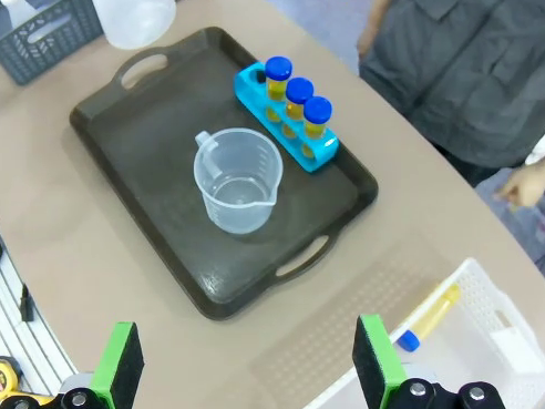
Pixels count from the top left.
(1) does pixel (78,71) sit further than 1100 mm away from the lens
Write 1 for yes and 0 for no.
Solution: 0
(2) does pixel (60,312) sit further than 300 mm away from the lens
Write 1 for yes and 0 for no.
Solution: 1
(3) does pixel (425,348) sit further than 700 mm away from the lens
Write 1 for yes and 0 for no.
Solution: 0
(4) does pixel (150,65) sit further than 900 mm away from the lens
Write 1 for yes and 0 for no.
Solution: 0
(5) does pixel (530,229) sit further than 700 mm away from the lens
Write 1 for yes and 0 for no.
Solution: 1
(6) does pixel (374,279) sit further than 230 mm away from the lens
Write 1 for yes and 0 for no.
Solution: 1
